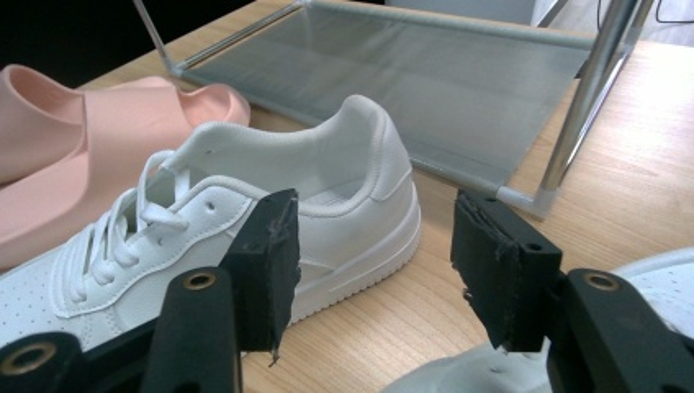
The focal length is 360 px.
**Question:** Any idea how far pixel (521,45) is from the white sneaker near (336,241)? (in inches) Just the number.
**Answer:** 14.2

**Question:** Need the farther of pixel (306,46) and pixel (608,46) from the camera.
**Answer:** pixel (306,46)

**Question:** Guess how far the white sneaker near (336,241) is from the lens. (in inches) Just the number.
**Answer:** 7.3

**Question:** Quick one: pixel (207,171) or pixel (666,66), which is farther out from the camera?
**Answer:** pixel (666,66)

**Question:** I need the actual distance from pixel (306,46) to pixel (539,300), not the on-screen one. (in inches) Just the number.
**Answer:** 18.7

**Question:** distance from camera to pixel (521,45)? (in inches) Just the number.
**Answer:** 15.9

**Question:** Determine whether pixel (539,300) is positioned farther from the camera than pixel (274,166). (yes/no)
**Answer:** no

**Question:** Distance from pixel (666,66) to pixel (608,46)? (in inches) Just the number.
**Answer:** 10.8

